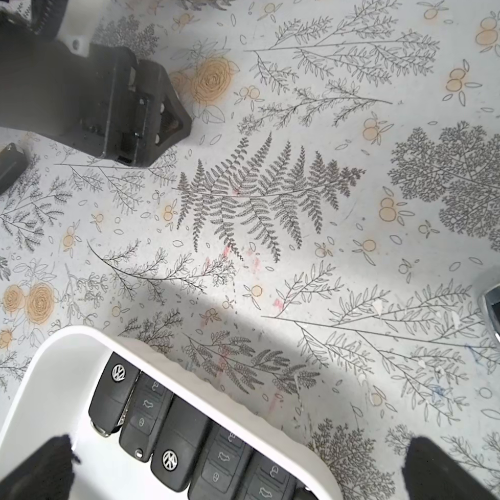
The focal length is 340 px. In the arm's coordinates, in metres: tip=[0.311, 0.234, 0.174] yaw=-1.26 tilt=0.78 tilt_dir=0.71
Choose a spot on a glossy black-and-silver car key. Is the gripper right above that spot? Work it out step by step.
Glossy black-and-silver car key: pixel (152, 397)
Where the gripper would land: (321, 394)
Offset right in the picture ≈ -0.125 m
Offset up in the picture ≈ -0.006 m
Picture right, in the arm's axes = (cos(yaw), sin(yaw)) = (cos(-1.26), sin(-1.26)) = (0.306, -0.952)
Picture up, in the arm's axes = (-sin(yaw), cos(yaw)) = (0.952, 0.306)
Move = offset right × picture right + offset up × picture up = -0.125 × (0.306, -0.952) + (-0.006) × (0.952, 0.306) = (-0.044, 0.117) m
Target = tip + move = (0.311, 0.234) + (-0.044, 0.117) = (0.267, 0.351) m
Distance to move = √((-0.044)² + 0.117²) = 0.125 m
Lined up (within 0.02 m)? 0.125 ≥ 0.02, so no
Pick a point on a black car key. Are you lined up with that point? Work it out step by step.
Black car key: pixel (186, 423)
Where the gripper would land: (321, 394)
Offset right in the picture ≈ -0.095 m
Offset up in the picture ≈ -0.022 m
Picture right, in the arm's axes = (cos(yaw), sin(yaw)) = (cos(-1.26), sin(-1.26)) = (0.306, -0.952)
Picture up, in the arm's axes = (-sin(yaw), cos(yaw)) = (0.952, 0.306)
Move = offset right × picture right + offset up × picture up = -0.095 × (0.306, -0.952) + (-0.022) × (0.952, 0.306) = (-0.050, 0.084) m
Target = tip + move = (0.311, 0.234) + (-0.050, 0.084) = (0.261, 0.318) m
Distance to move = √((-0.050)² + 0.084²) = 0.098 m
Lined up (within 0.02 m)? 0.098 ≥ 0.02, so no
